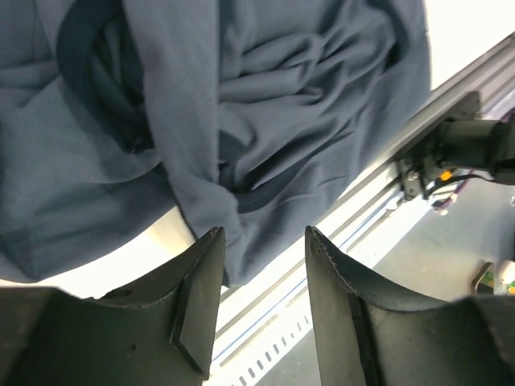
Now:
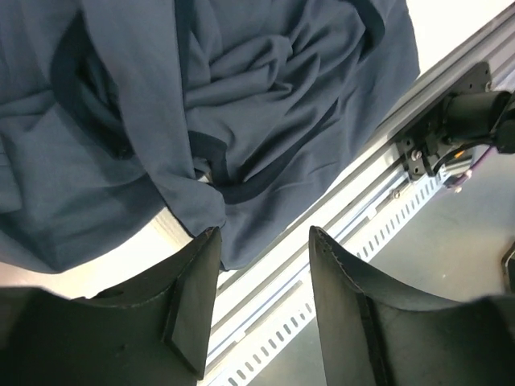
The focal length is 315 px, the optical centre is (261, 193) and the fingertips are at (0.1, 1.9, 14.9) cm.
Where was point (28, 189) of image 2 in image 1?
[9, 178]
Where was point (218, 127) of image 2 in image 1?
[242, 127]
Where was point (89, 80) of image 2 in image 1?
[102, 56]
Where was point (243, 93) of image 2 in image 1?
[273, 93]
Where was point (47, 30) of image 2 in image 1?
out of view
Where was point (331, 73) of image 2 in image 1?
[354, 83]
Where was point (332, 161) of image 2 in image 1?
[341, 175]
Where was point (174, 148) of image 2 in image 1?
[201, 144]
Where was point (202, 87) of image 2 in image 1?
[231, 80]
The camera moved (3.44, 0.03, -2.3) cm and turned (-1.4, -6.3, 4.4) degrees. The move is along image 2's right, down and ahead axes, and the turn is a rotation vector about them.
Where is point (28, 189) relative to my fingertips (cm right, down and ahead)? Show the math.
Match in image 1: (9, 178)
Lens distortion: small
Without the rotation = (9, 178) rotated by (1.4, 6.3, -4.4) degrees = (61, 188)
Shift in x = 61 - 28 = 33 px
Pixels from centre = 61 - 261 = -200 px
Depth = (focal length · move right - pixels from centre · move ahead) / shift = (315 · 3.44 - (-200) · (-2.3)) / 33 = (1083.6 - 460) / 33 = 623.6 / 33 = 18.9 cm
Right of the camera ≈ -14.2 cm
Down from the camera ≈ -0.3 cm
From the fingertips = (right, down, depth) - fingertips = (-14.2, -0.3, 18.9) - (0.1, 1.9, 14.9) = (-14.3, -2.2, 4.0) cm
Between the fingers? no
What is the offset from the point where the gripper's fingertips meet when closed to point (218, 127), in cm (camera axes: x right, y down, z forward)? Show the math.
Match in image 1: (242, 127)
Lens distortion: small
Without the rotation = (242, 127) rotated by (1.4, 6.3, -4.4) degrees = (271, 119)
Shift in x = 271 - 218 = 53 px
Pixels from centre = 271 - 261 = 10 px
Depth = (focal length · move right - pixels from centre · move ahead) / shift = (315 · 3.44 - 10 · (-2.3)) / 53 = (1083.6 - (-23)) / 53 = 1106.6 / 53 = 20.9 cm
Right of the camera = (x - centre x) · depth / focal length = (218 - 261) · 20.9 / 315 = -2.9 cm
Down from the camera = (y - centre y) · depth / focal length = (127 - 193) · 20.9 / 315 = -4.4 cm
From the fingertips = (right, down, depth) - fingertips = (-2.9, -4.4, 20.9) - (0.1, 1.9, 14.9) = (-3.0, -6.3, 6.0) cm
Between the fingers? no
